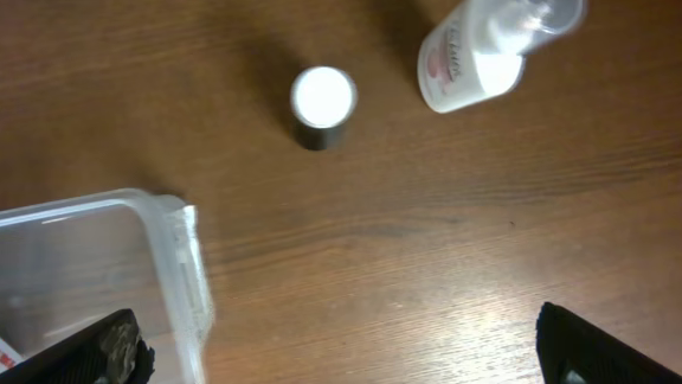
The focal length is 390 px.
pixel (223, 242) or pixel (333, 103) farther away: pixel (223, 242)
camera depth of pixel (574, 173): 0.338 metres
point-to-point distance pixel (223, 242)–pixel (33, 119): 0.173 metres
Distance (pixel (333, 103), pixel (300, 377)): 0.240 metres
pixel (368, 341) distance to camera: 0.328 metres
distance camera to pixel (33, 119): 0.282 metres
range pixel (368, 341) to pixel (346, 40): 0.249 metres
